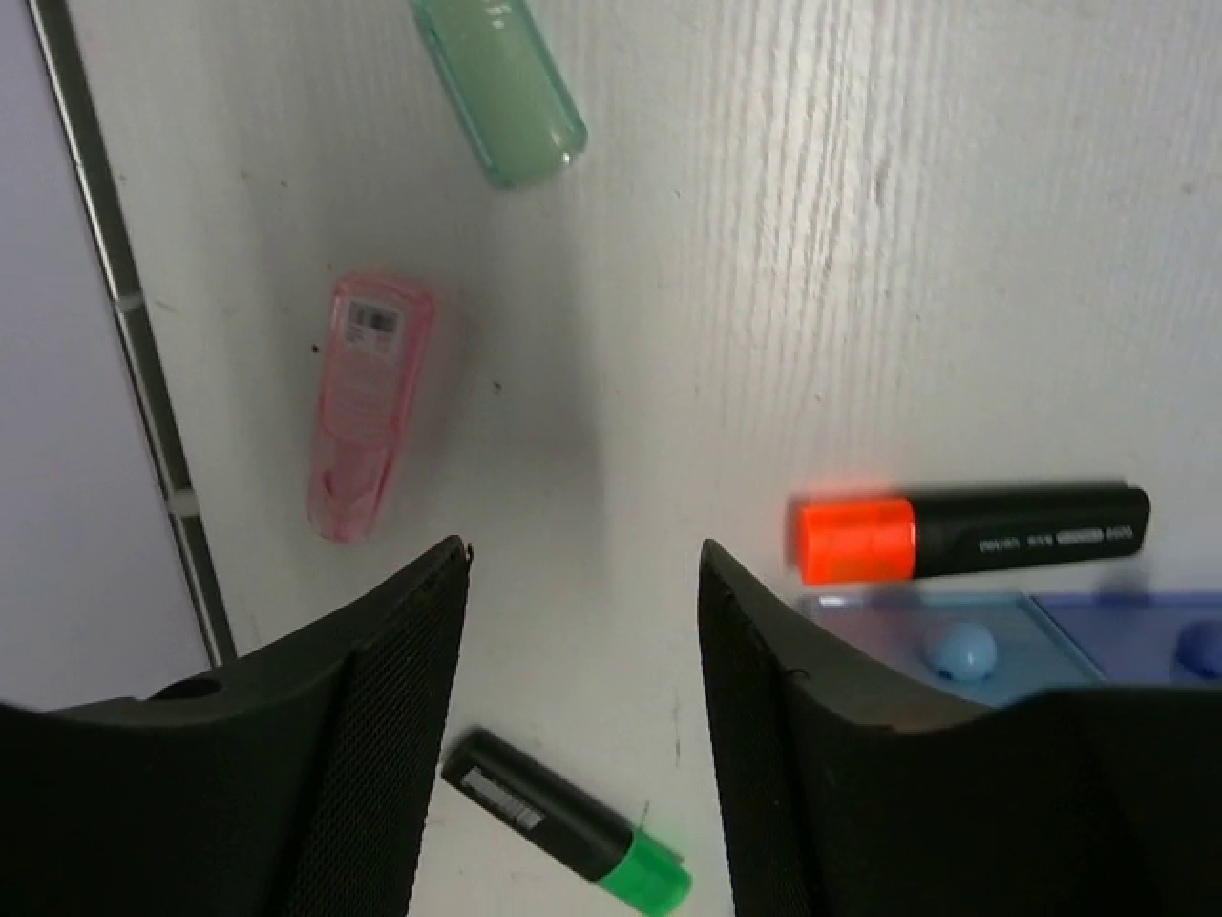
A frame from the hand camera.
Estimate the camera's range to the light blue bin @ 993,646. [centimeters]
About 21.2 centimeters

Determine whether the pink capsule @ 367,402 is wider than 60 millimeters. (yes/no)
No

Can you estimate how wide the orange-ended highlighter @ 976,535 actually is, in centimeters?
About 2.6 centimeters

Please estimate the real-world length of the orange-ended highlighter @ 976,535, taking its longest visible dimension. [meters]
About 0.109 meters

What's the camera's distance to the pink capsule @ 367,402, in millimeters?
About 213 millimeters

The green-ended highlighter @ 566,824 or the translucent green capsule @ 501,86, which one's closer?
The translucent green capsule

